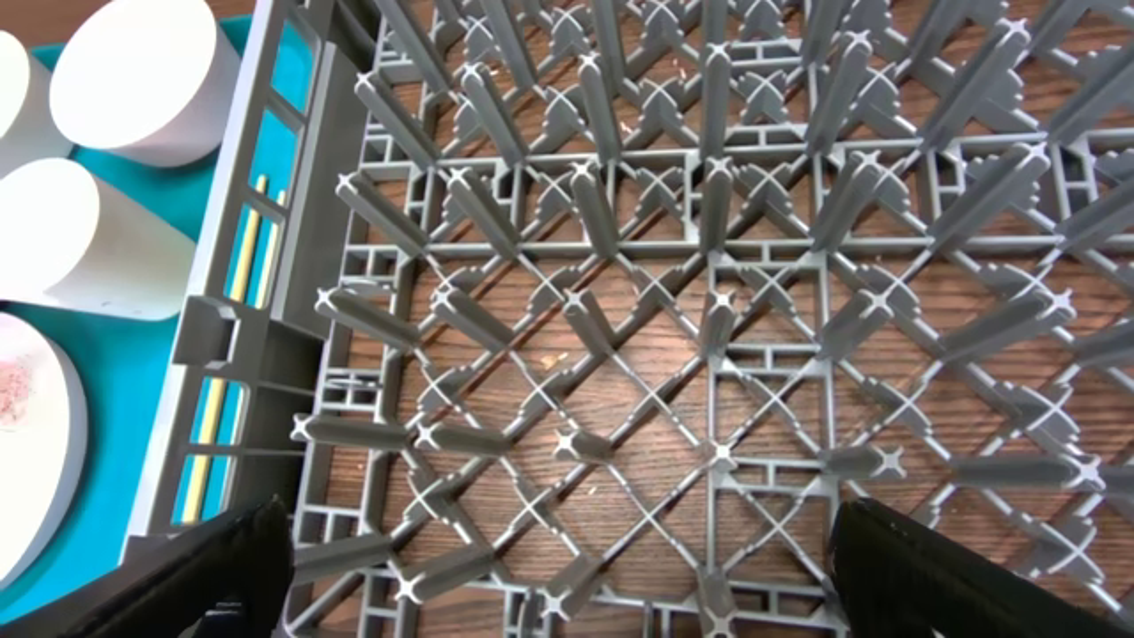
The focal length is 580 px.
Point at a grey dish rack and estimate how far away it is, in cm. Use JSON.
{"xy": [762, 144], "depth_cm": 29.9}
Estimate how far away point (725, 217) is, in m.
0.252
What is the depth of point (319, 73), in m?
0.315
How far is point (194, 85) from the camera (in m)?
0.348
